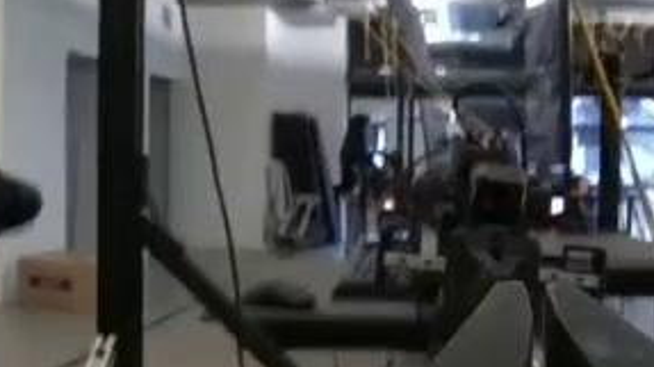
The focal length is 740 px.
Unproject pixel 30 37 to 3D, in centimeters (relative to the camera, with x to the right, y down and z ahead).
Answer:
(-201.6, -101.8, 563.7)

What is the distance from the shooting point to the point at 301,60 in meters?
5.978

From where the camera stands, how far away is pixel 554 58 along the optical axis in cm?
119.2

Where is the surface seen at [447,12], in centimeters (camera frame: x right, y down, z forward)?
(93.3, -131.4, 561.9)

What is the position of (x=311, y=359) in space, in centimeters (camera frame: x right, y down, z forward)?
(-1.9, 25.6, 110.3)

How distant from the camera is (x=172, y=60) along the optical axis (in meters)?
5.962

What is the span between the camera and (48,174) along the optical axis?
228.94 inches

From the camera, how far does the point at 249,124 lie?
599.4cm

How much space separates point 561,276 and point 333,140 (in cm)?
535.8

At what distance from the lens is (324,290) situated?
4.049 ft

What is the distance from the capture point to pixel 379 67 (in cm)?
571.9

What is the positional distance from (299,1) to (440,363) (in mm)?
6008

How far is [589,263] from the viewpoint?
0.567 meters

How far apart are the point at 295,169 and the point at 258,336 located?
5.070m

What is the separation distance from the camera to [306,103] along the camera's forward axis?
596.1 cm

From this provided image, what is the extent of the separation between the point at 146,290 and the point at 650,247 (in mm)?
851

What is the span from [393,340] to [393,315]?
0.037 meters
